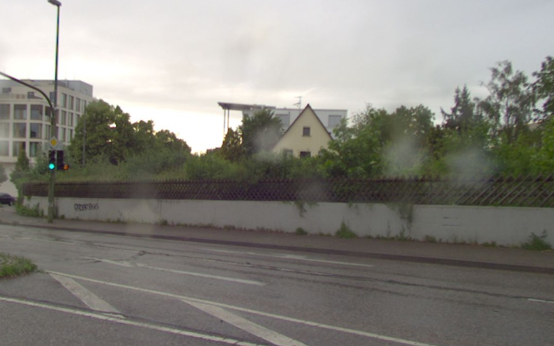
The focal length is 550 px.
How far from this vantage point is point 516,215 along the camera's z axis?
1350 cm

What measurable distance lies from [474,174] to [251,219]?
6.60 meters

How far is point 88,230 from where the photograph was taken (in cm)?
1956

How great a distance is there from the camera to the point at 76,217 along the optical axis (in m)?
23.8

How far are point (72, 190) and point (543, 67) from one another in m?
43.3

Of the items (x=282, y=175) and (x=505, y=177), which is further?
(x=282, y=175)

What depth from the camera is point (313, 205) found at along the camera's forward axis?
54.2 feet

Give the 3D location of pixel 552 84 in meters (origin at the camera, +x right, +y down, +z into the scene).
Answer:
(22.43, -7.06, 49.11)

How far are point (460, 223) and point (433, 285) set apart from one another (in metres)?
1.64

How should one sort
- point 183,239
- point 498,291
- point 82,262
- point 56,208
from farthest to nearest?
point 56,208
point 183,239
point 498,291
point 82,262

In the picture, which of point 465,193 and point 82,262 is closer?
point 82,262

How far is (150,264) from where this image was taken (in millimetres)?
10868

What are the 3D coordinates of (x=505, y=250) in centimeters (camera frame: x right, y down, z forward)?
(512, 172, 1329)

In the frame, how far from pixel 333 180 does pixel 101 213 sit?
35.9ft

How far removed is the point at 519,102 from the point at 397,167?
5557cm

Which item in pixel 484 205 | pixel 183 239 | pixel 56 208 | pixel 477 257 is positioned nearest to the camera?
pixel 477 257

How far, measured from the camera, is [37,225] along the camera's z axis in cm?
2305

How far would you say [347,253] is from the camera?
42.9ft

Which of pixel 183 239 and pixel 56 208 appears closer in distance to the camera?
pixel 183 239

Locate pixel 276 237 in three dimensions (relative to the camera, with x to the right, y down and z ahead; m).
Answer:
(-0.06, 1.92, 16.84)

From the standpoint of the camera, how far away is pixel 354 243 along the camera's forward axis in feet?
48.9

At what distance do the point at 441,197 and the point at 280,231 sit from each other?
16.2 ft

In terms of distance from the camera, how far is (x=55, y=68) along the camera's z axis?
81.3ft
